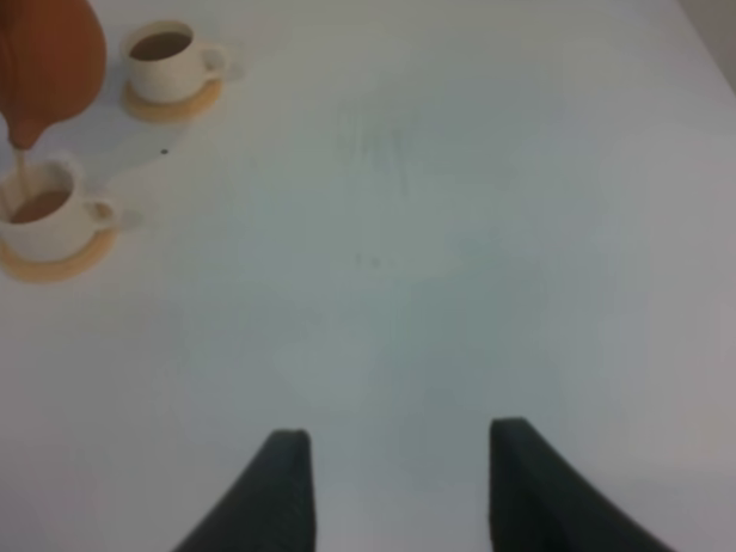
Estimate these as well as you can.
Prompt: How distant is the spot at (197,51) from the spot at (244,6)? (in centimetres)
Response: 10.6

Prompt: How distant is the spot at (247,397) from the spot at (142,210)? (in centimetres)
Response: 14.9

Prompt: How distant is the spot at (690,44) from the spot at (323,513)? (in centimetres)
Response: 42.1

Prompt: hey which is further back, the spot at (142,210) or the spot at (690,44)
Response: spot at (690,44)

Prompt: Need to know the nearer one: the spot at (197,51) or the spot at (247,397).
Response: spot at (247,397)

Prompt: Which of the spot at (323,513) and the spot at (244,6) is at the greater distance from the camera?
Response: spot at (244,6)

